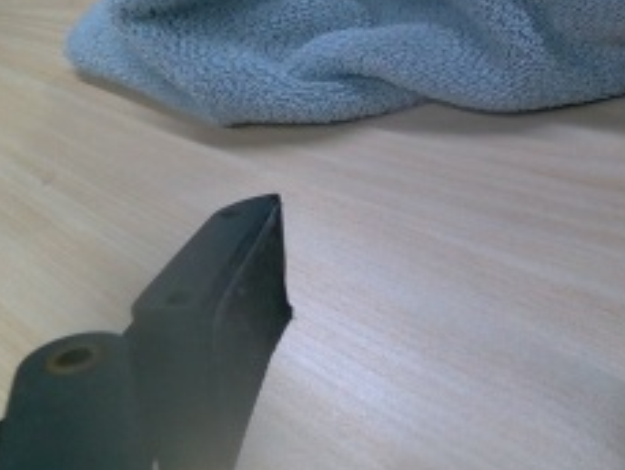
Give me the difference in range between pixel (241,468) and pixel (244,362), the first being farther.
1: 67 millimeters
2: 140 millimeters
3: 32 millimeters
1: 67 millimeters
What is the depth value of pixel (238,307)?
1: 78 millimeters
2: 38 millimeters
1: 78 millimeters
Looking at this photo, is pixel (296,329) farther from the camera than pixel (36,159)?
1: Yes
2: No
2: No
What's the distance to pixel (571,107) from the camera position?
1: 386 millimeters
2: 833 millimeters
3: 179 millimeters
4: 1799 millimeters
3: 179 millimeters
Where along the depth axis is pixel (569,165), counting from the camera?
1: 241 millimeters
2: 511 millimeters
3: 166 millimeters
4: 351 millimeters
3: 166 millimeters
